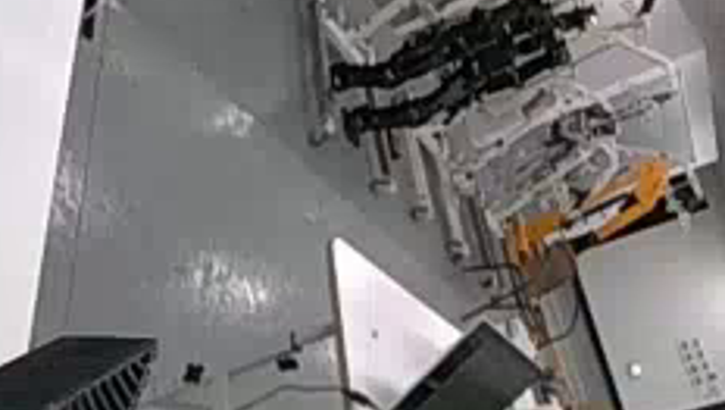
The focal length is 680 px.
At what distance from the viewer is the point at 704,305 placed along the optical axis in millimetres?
6800

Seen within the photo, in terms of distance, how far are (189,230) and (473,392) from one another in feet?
3.872

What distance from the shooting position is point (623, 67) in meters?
5.762

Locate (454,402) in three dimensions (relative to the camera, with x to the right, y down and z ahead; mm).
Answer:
(155, 326, 1153)

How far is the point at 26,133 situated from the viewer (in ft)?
1.814

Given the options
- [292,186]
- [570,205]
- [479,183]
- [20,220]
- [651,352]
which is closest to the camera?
[20,220]

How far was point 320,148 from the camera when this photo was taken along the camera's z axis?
10.529ft

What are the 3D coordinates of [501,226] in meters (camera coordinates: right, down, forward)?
(1.285, 0.192, 6.228)

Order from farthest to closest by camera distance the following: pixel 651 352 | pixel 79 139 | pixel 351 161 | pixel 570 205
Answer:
pixel 651 352, pixel 570 205, pixel 351 161, pixel 79 139

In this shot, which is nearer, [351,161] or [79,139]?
[79,139]

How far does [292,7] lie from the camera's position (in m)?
3.490

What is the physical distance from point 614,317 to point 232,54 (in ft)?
18.877

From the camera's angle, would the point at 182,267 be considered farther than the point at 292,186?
No

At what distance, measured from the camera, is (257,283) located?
7.638 feet

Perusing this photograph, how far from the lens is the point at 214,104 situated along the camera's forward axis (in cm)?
244.2

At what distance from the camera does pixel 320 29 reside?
11.322ft

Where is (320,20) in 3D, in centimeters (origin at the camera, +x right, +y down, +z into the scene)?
(-21.6, -96.0, 347.0)

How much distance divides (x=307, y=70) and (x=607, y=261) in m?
5.035

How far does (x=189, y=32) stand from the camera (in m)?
2.455

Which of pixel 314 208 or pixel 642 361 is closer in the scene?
pixel 314 208

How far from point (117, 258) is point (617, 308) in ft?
20.970

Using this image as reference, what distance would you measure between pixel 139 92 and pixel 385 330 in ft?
4.011

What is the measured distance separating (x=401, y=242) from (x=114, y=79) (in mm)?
2108
